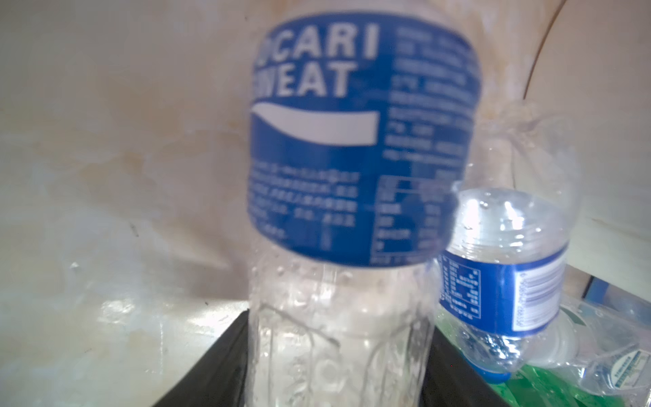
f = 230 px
Checking point (x=533, y=110) against point (x=523, y=209), the farther from the camera turns out to be point (x=533, y=110).
The actual distance between point (x=121, y=164) and point (x=60, y=302) is close to 0.050 metres.
The estimated distance from point (x=250, y=34) to point (x=533, y=110) is 0.165 metres.
The 3D distance between point (x=523, y=209) and point (x=588, y=128) comes to 0.076 metres.
The depth of point (x=60, y=302) is 0.079 metres.
Of point (x=221, y=226) and point (x=588, y=128), the more remote from the camera is point (x=588, y=128).
Along the camera's viewing axis, point (x=121, y=164) is 0.077 metres out.
